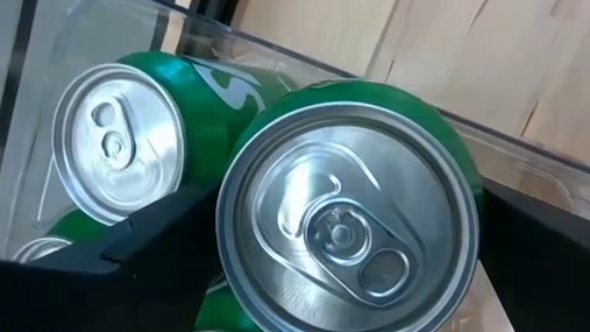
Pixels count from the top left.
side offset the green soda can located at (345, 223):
left: 3 mm
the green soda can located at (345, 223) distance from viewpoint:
84 mm
